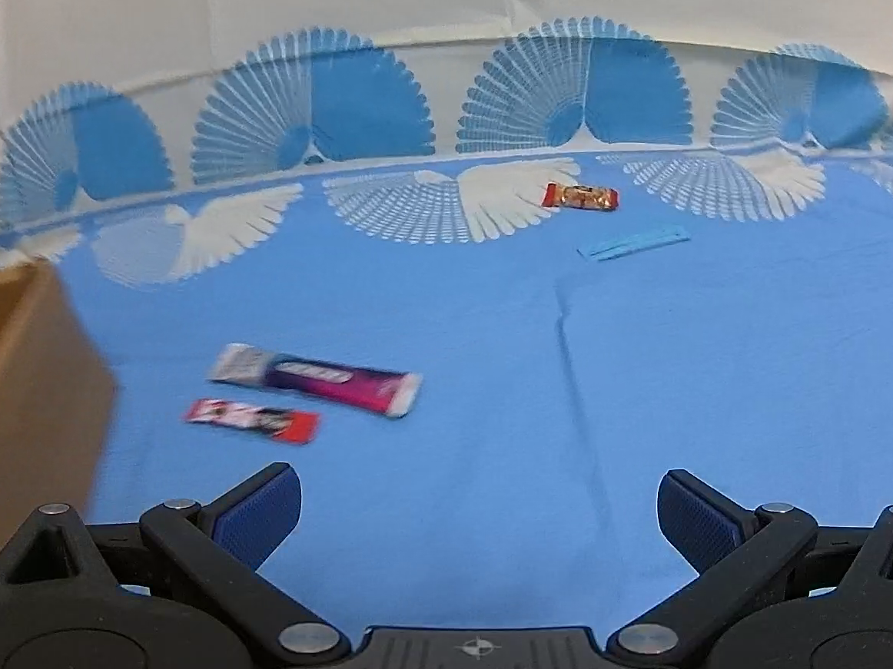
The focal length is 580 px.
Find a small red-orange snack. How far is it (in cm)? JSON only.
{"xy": [580, 197], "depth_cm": 54.3}
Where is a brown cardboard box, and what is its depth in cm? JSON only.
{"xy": [48, 375], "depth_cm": 30.0}
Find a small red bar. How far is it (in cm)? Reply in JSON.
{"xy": [251, 419], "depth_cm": 36.9}
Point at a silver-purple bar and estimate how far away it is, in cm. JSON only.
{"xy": [316, 375], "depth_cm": 39.3}
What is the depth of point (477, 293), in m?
0.46
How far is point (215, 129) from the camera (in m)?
0.56
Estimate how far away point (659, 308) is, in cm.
42.8
